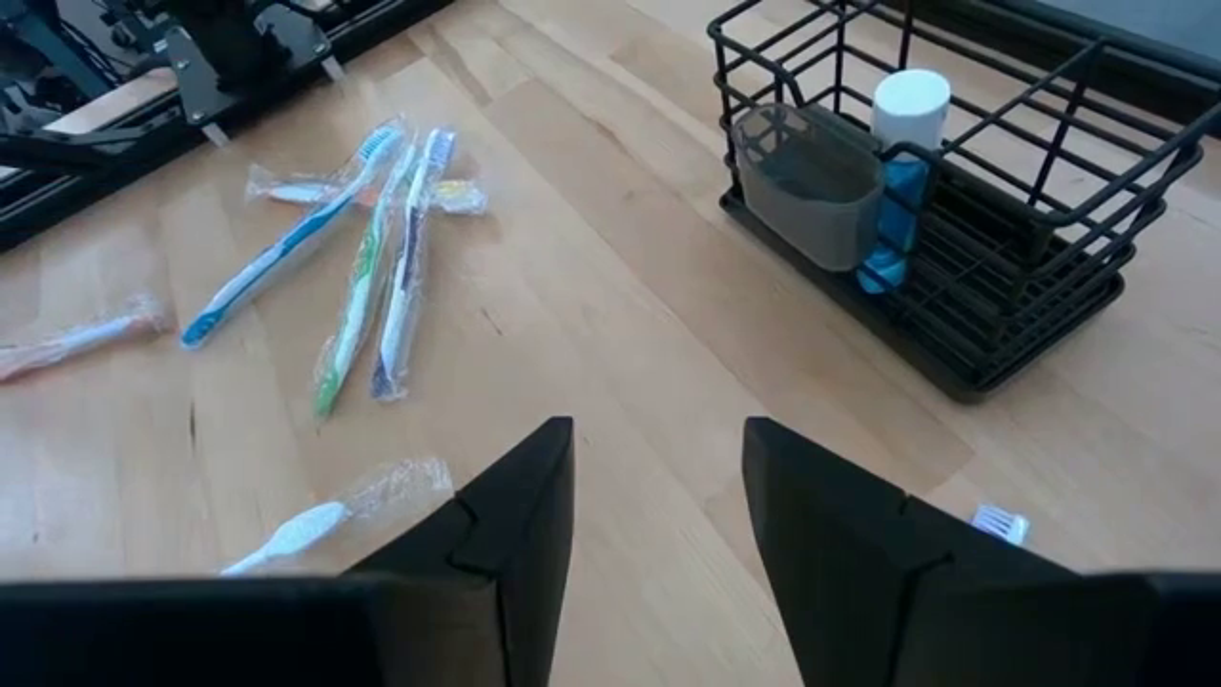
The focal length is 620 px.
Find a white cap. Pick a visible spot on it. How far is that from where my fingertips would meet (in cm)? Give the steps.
Where the fingertips would meet: at (667, 443), depth: about 10.9 cm
White cap: at (912, 92), depth: about 19.5 cm
Forward = object depth - fingertip depth = 19.5 - 10.9 = 8.6 cm
Right of the fingertips: about 8.6 cm
Down from the fingertips: about -9.6 cm
Distance = sqrt(forward^2 + right^2 + down^2) = sqrt(8.6^2 + 8.6^2 + (-9.6)^2) = 15.5 cm
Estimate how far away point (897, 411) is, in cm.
24.3
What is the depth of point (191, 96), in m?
0.50
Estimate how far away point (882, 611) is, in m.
0.06
